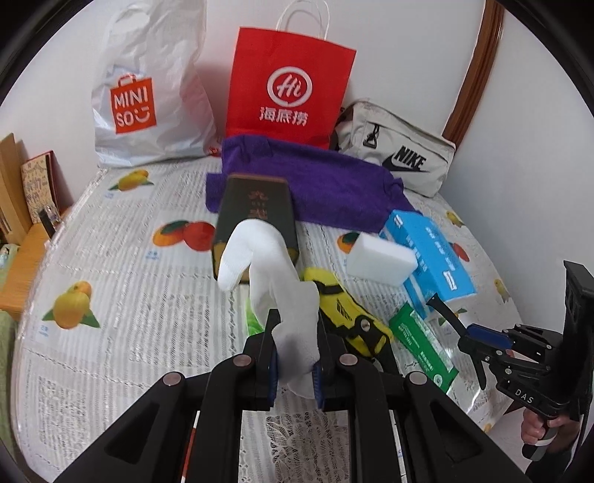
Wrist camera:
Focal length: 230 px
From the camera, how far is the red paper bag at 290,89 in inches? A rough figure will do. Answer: 14 in.
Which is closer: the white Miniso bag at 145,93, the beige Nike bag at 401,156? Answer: The white Miniso bag, by the look of it.
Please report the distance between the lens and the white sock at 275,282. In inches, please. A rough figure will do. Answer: Looks like 4 in.
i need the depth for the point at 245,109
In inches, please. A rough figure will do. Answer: The point at 245,109 sits about 15 in away.
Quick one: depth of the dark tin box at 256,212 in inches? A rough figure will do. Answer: 9 in from the camera.
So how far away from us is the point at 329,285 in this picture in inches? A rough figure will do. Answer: Close to 8 in.
